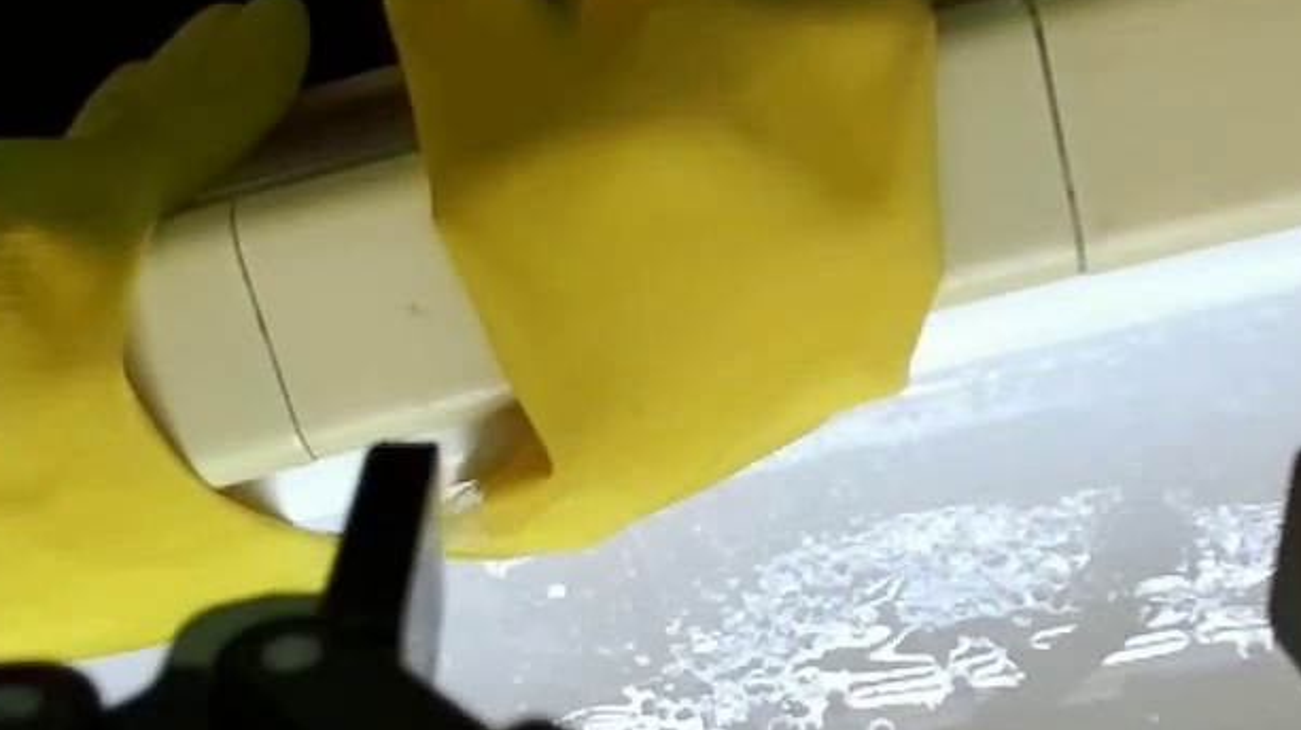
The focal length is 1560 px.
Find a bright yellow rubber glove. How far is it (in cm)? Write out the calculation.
Position in the image: (675, 107)
Endpoints: (429, 175), (932, 112)
Span in the image = sqrt((932 - 429)^2 + (175 - 112)^2) = 507 px
Real span: about 8.9 cm
Distance from the camera = focal length * real span / span in the image = 1560 * 8.9 / 507 = 27.4 cm
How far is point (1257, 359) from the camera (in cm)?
47.6
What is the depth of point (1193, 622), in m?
0.507
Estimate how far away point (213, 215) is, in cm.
30.3
